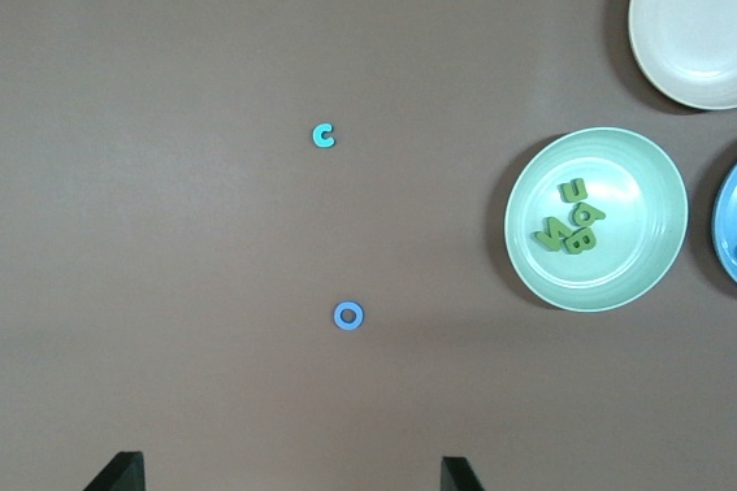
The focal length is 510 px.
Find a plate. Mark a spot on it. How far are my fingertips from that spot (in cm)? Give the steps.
Where the fingertips would meet: at (293, 480), depth ~ 16.4 cm
Plate: at (616, 222), depth ~ 55.9 cm
Forward = object depth - fingertip depth = 55.9 - 16.4 = 39.5 cm
Right of the fingertips ~ 33.6 cm
Down from the fingertips ~ -13.8 cm
Distance = sqrt(forward**2 + right**2 + down**2) = sqrt(39.5**2 + 33.6**2 + (-13.8)**2) = 53.7 cm
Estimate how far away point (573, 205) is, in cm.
55.6
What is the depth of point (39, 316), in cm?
58.3
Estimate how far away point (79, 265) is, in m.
0.574
